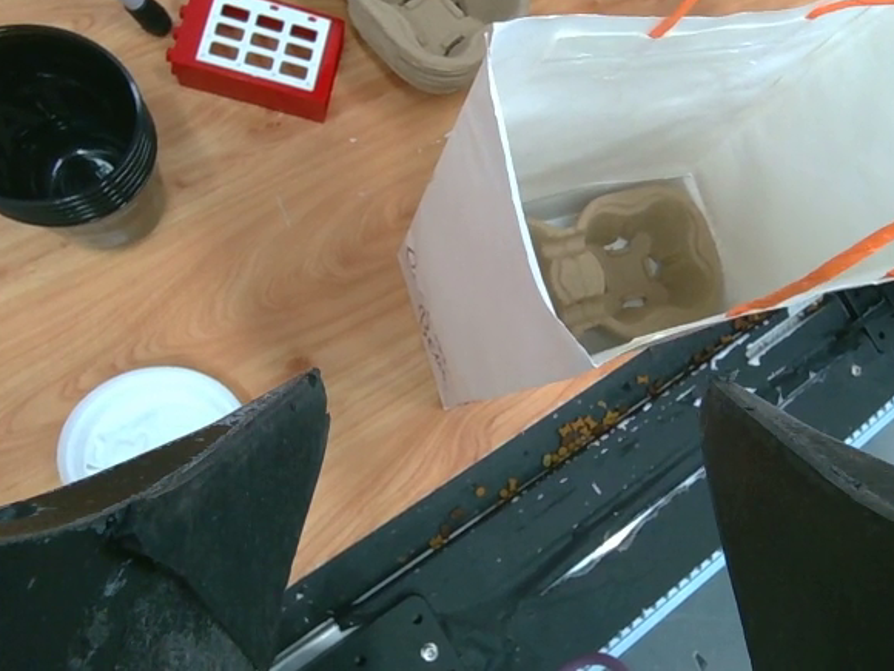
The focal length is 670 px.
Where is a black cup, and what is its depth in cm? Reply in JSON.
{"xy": [37, 131], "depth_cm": 35.7}
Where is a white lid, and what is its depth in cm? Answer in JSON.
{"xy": [150, 404], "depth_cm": 37.7}
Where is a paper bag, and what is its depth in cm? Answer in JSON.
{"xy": [822, 122], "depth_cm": 35.0}
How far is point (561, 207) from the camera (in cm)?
46.6
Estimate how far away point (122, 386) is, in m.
0.369
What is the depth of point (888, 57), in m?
0.302
